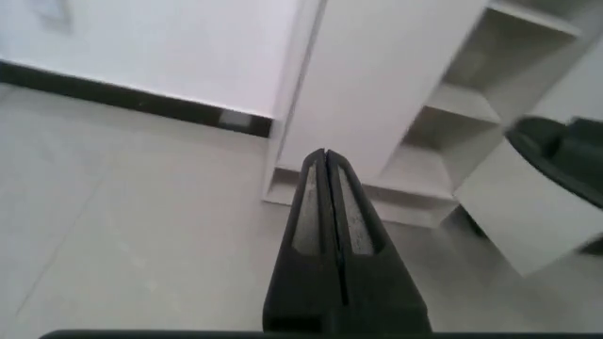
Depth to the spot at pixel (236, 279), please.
56.5 cm

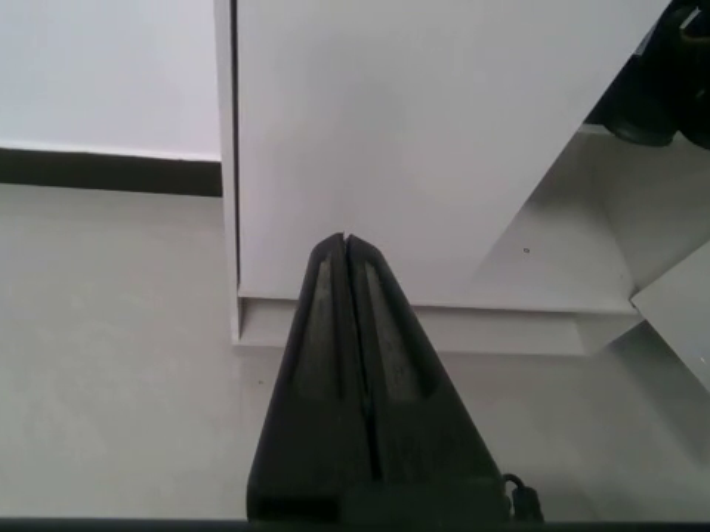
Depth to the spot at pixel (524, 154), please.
34.0 cm

